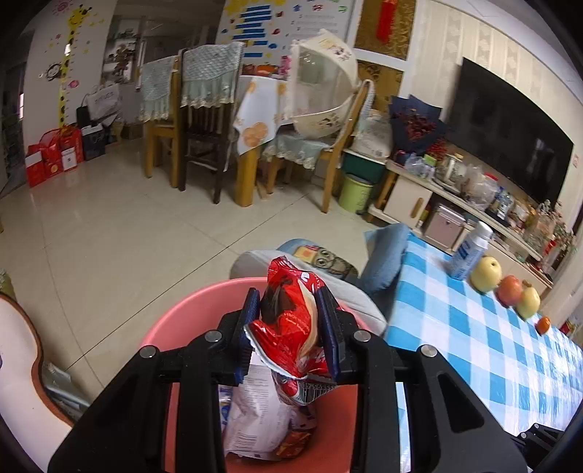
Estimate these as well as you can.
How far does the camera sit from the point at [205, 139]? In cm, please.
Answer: about 114.5 cm
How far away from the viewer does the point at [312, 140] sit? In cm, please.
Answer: about 127.9 cm
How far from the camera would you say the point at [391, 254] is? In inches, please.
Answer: about 15.2 in
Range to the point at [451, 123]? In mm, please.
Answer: about 1089 mm
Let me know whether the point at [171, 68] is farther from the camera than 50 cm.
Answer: yep
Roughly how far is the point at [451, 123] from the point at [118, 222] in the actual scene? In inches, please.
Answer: about 87.1 in
